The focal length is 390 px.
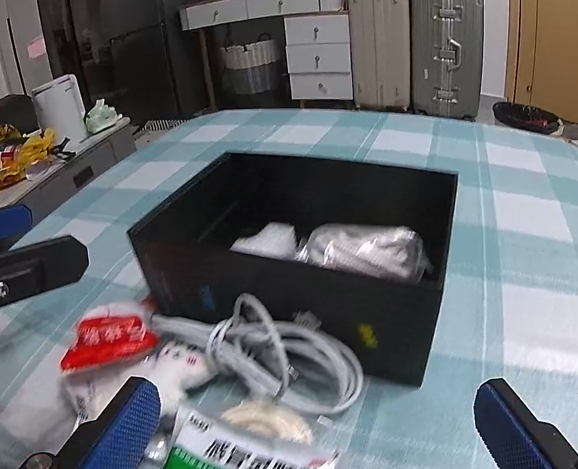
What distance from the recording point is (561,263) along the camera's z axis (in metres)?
0.25

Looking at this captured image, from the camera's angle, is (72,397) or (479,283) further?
(479,283)

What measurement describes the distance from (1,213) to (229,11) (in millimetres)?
2073

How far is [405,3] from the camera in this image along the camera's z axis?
5.017ft

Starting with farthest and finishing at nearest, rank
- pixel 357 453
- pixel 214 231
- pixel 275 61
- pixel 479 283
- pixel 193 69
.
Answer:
1. pixel 193 69
2. pixel 275 61
3. pixel 214 231
4. pixel 479 283
5. pixel 357 453

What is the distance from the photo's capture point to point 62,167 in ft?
3.02

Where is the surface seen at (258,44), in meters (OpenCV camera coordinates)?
(-0.183, -1.048, 1.938)

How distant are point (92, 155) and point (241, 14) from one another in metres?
1.29

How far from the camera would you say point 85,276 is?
31.0 centimetres

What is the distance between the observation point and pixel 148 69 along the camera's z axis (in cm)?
218.5

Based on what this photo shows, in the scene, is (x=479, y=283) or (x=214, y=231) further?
(x=214, y=231)

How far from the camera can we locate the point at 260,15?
1.82 meters

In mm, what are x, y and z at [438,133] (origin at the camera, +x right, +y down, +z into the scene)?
(207, -147, 502)

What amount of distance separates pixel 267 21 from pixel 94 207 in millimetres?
2130

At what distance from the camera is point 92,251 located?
0.34m

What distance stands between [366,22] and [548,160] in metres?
1.56

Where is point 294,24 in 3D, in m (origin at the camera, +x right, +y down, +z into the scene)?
(0.010, -1.107, 1.806)

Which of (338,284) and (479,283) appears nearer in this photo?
(338,284)

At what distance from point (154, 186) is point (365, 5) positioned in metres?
1.65

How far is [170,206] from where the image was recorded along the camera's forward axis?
24.3 cm

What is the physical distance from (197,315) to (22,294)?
0.428 feet

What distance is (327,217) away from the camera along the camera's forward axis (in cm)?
28.9

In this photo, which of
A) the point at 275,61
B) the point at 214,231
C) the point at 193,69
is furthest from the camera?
the point at 193,69
